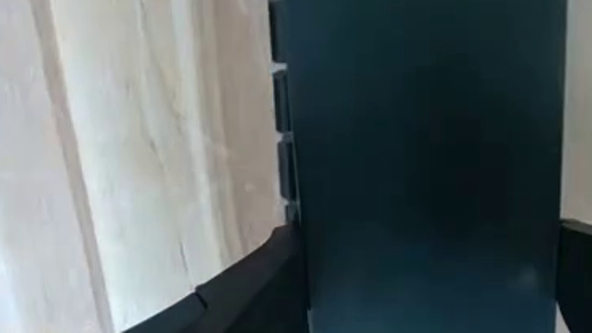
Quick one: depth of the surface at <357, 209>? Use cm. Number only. 9.3
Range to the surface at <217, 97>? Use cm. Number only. 16.5
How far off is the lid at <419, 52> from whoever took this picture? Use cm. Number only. 8.1
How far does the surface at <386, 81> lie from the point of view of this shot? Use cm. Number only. 8.4
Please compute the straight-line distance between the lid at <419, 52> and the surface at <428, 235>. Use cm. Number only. 3.3
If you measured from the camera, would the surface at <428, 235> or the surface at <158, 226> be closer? surface at <428, 235>
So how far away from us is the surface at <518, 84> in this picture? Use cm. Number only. 7.9
